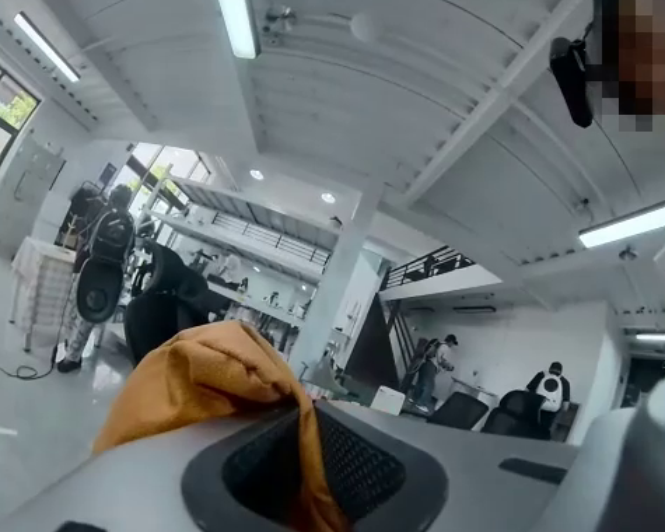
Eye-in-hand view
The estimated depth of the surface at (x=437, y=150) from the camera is 186.6 cm.
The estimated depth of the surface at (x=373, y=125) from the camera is 188.7 cm.
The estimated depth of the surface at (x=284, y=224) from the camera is 216.4 cm.
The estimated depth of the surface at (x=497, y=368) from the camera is 337.2 cm.
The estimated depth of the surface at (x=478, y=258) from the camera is 272.9 cm.
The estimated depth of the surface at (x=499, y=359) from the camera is 346.8 cm.
